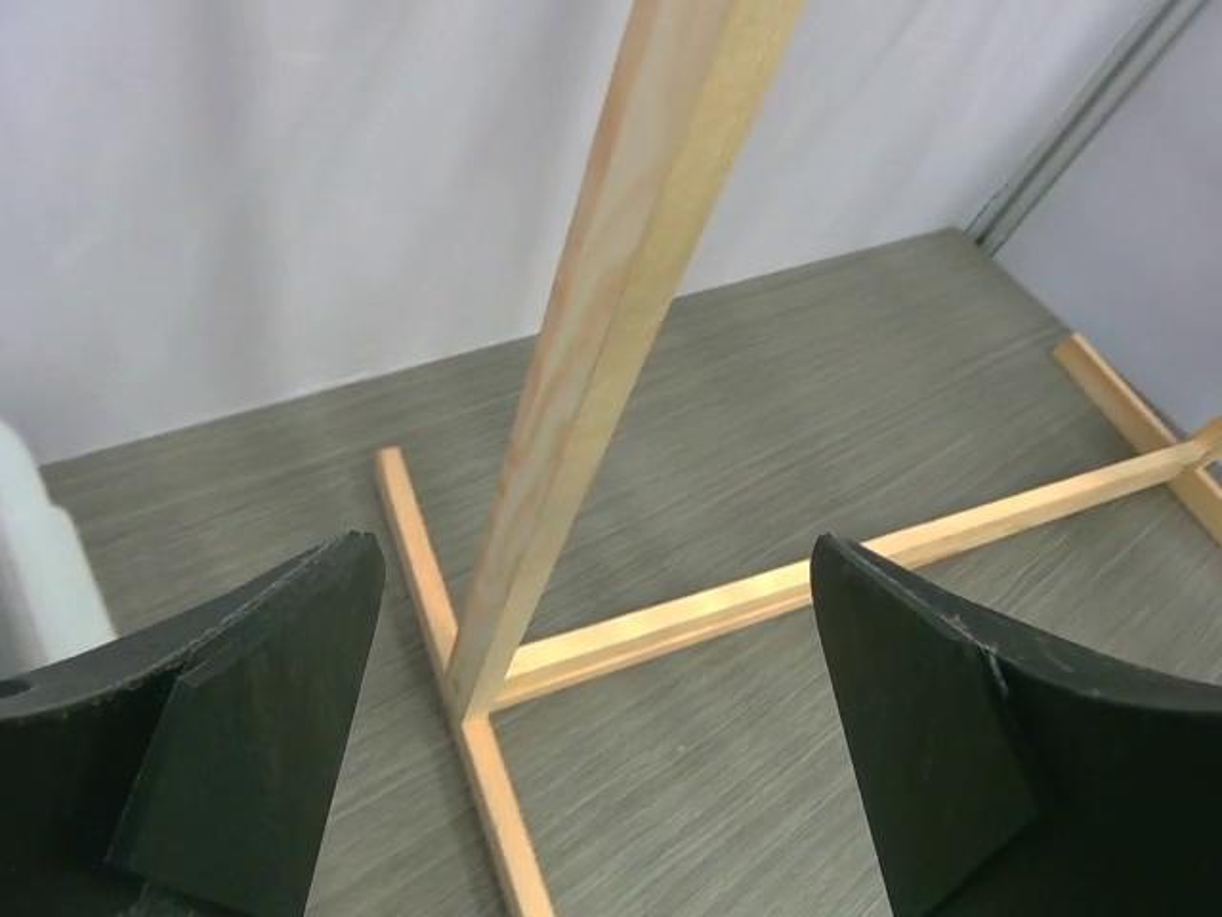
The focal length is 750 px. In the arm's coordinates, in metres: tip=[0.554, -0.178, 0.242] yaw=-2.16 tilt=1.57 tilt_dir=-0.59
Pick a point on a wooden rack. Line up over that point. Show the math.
Wooden rack: at (697, 58)
Going straight down, the gripper lands at: (470, 832)
Offset right in the picture ≈ -0.002 m
Offset up in the picture ≈ 0.044 m
Picture right, in the arm's axes = (cos(yaw), sin(yaw)) = (cos(-2.16), sin(-2.16)) = (-0.556, -0.831)
Picture up, in the arm's axes = (-sin(yaw), cos(yaw)) = (0.831, -0.556)
Move = offset right · picture right + offset up · picture up = -0.002 · (-0.556, -0.831) + 0.044 · (0.831, -0.556) = (0.038, -0.023) m
New position = tip + move = (0.554, -0.178) + (0.038, -0.023) = (0.592, -0.201) m
Length of the move = √(0.038² + (-0.023)²) = 0.044 m
Lined up before moving (within 0.02 m)? 0.044 ≥ 0.02, so no
